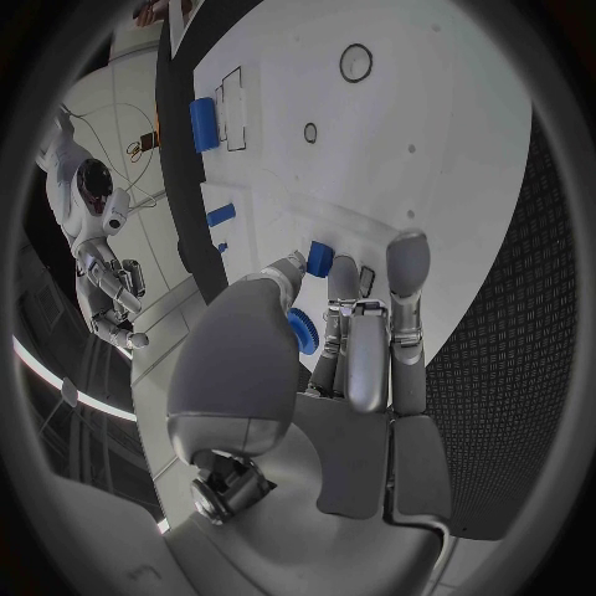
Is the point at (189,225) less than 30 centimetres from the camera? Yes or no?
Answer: no
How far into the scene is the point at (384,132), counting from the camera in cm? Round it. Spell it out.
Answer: seven centimetres
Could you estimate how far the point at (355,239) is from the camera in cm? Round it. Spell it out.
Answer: eleven centimetres
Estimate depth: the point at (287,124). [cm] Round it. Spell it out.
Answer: eleven centimetres
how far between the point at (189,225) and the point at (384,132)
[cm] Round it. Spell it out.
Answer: fifty-nine centimetres
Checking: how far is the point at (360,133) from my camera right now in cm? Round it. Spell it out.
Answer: eight centimetres
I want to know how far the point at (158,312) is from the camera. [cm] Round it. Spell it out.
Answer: one hundred thirty-five centimetres
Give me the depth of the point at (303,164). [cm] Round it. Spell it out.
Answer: eleven centimetres
